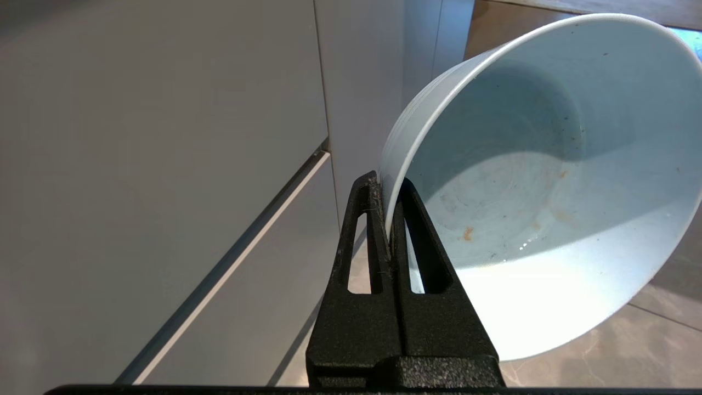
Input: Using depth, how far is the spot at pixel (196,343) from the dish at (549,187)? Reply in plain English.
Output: Looks like 37.4cm.
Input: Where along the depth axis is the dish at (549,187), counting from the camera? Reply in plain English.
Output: I'd say 20.2cm.
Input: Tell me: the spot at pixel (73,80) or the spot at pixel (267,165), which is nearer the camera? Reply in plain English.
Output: The spot at pixel (73,80) is nearer.
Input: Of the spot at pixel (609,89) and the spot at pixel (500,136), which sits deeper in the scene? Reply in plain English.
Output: It's the spot at pixel (500,136).
